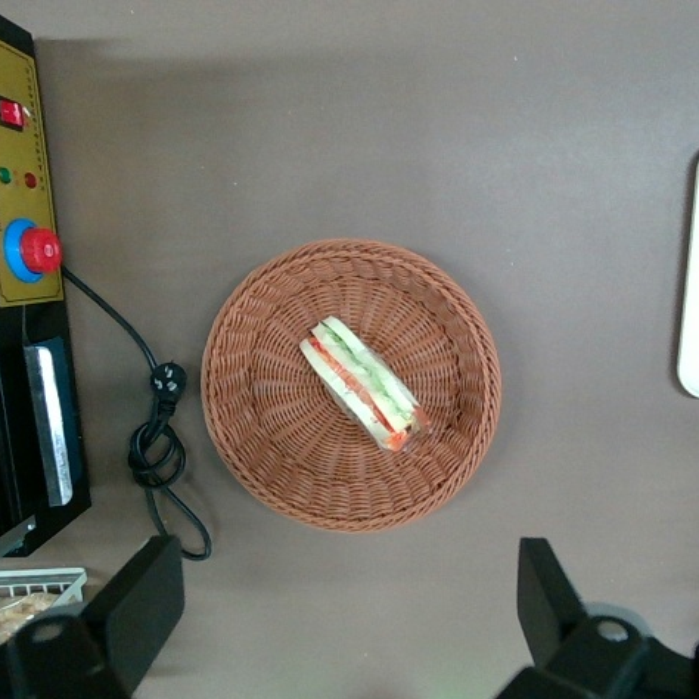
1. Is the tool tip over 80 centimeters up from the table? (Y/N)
N.
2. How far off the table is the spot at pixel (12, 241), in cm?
Its height is 9.3 centimeters.
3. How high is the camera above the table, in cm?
It's 59.7 centimeters up.
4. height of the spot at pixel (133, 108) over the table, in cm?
Its height is 0.0 centimeters.
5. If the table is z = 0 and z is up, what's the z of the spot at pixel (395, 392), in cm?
It's 10.5 centimeters up.
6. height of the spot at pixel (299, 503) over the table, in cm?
Its height is 4.3 centimeters.
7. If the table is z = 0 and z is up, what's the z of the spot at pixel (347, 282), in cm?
It's 1.5 centimeters up.
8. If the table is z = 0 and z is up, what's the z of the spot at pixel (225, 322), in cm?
Its height is 5.7 centimeters.
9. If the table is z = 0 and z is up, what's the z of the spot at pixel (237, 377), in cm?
It's 2.8 centimeters up.
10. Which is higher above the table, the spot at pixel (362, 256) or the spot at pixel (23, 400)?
It's the spot at pixel (23, 400).
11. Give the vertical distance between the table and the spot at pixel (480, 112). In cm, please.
It's 0.0 centimeters up.
